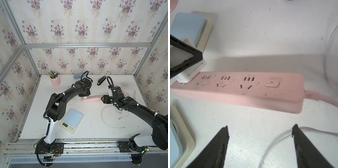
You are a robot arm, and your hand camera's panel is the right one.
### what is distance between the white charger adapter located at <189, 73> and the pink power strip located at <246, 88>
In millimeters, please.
113 millimeters.

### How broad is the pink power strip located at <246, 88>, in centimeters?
4.6 centimeters.

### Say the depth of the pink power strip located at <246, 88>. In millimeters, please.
144 millimeters.

